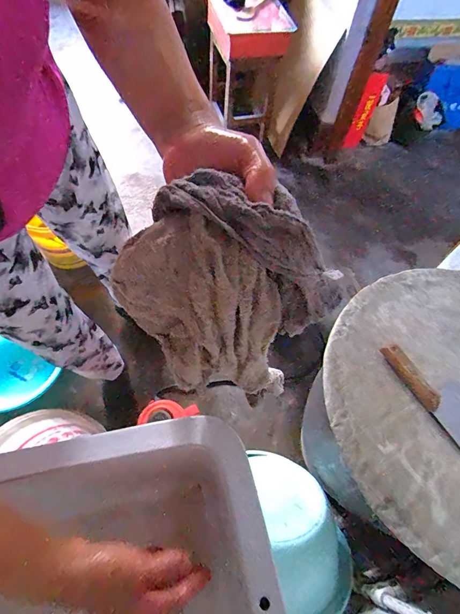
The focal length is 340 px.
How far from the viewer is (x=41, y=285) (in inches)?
24.64

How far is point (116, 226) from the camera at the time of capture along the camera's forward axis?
767 millimetres

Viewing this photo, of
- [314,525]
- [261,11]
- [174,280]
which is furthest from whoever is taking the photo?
[261,11]

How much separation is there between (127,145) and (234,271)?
1.692 meters

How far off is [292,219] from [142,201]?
148.3cm

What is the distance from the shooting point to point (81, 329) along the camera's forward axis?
0.810m

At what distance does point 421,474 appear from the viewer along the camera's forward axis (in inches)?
19.58

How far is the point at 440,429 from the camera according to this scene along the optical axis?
1.738 feet

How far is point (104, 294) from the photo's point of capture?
1263 mm

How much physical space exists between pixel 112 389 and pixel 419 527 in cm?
89.9

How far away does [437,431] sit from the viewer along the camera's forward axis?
1.737 ft

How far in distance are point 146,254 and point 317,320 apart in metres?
0.531

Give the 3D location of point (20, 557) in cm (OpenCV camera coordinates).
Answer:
(-19.3, 23.0, 31.4)

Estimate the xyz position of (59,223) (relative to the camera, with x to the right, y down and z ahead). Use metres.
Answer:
(-0.325, -0.160, 0.651)

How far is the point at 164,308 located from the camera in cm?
26.7

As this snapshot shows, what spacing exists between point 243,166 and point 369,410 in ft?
1.465

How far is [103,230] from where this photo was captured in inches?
28.63

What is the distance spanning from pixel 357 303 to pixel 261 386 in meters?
0.368

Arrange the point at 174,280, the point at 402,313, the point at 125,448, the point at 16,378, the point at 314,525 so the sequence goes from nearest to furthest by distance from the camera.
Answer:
the point at 174,280 → the point at 125,448 → the point at 402,313 → the point at 314,525 → the point at 16,378

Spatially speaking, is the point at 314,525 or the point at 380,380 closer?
the point at 380,380

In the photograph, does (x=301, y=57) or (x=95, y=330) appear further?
(x=301, y=57)

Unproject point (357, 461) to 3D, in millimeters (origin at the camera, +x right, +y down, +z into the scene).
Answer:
(194, 234, 518)

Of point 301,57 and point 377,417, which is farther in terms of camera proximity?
point 301,57
